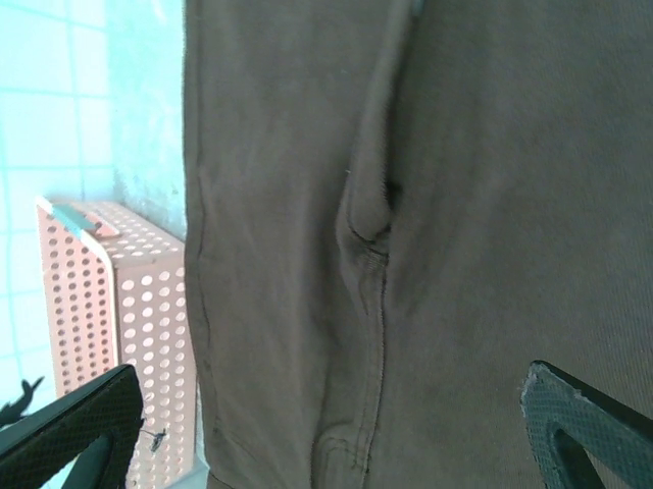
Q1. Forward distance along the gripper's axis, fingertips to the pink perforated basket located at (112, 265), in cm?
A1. 19.4

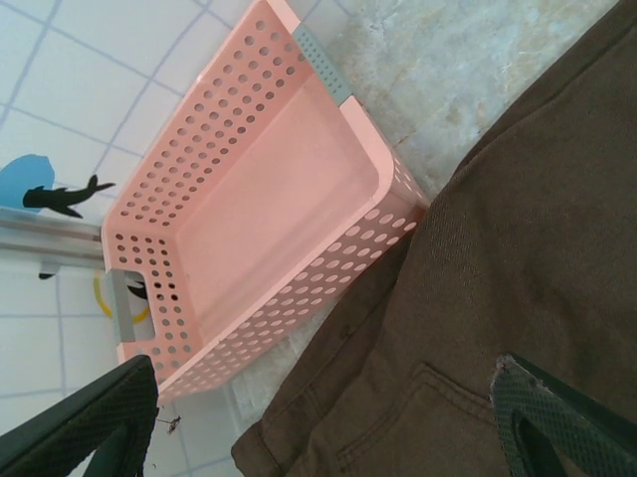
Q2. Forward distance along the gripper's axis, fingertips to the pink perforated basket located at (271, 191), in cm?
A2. 28.1

